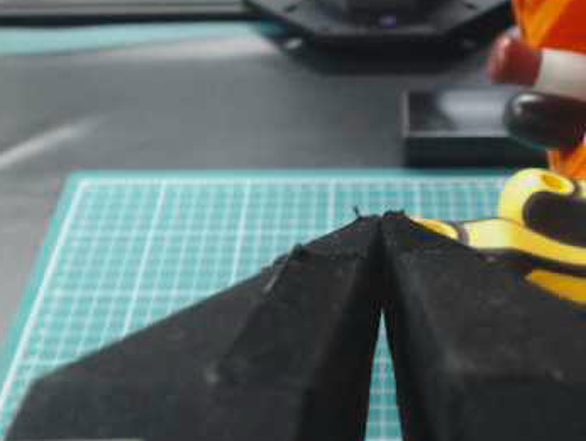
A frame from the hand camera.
please estimate depth for the spot at pixel (239, 178)
Round it. Tell me briefly. Answer: Roughly 24 in from the viewpoint.
Which is farther from the spot the photo was taken from, the spot at pixel (29, 228) or the spot at pixel (442, 301)? Answer in a sentence. Answer: The spot at pixel (29, 228) is more distant.
What distance separates the spot at pixel (92, 429) from the camera? Round it. Answer in a sentence. Answer: The spot at pixel (92, 429) sits about 3 in away.
Compute the depth of the spot at pixel (168, 163) in camera coordinates. Round it. Answer in a sentence. Answer: The spot at pixel (168, 163) sits about 24 in away.
The spot at pixel (78, 260) is how far from the camera? Round it. Tell me briefly. Answer: Roughly 22 in.
